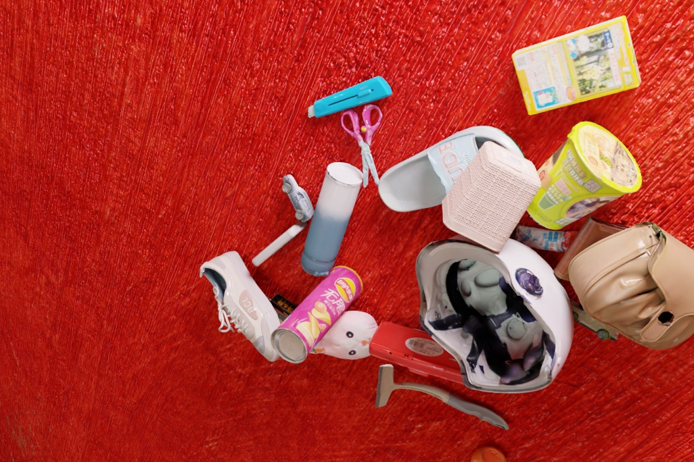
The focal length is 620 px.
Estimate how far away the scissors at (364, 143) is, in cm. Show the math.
Opposite edges: (352, 109), (377, 184)
True size across the view ≈ 12.8 cm
Size in the image = √((377 − 352)² + (184 − 109)²) = 79 px
Distance = focal length × true size ÷ size in the image = 620 × 12.8 ÷ 79 = 100.5 cm
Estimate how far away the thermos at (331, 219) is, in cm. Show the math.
Opposite edges: (348, 163), (314, 275)
True size across the view ≈ 20.4 cm
Size in the image = √((348 − 314)² + (275 − 163)²) = 117 px
Distance = focal length × true size ÷ size in the image = 620 × 20.4 ÷ 117 = 108.1 cm
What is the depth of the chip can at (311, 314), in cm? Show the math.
Opposite edges: (353, 269), (280, 356)
True size across the view ≈ 19.8 cm
Size in the image = √((353 − 280)² + (356 − 269)²) = 114 px
Distance = focal length × true size ÷ size in the image = 620 × 19.8 ÷ 114 = 107.7 cm
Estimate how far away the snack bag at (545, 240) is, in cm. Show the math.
Opposite edges: (513, 235), (571, 242)
True size across the view ≈ 8.7 cm
Size in the image = √((571 − 513)² + (242 − 235)²) = 58 px
Distance = focal length × true size ÷ size in the image = 620 × 8.7 ÷ 58 = 93.0 cm
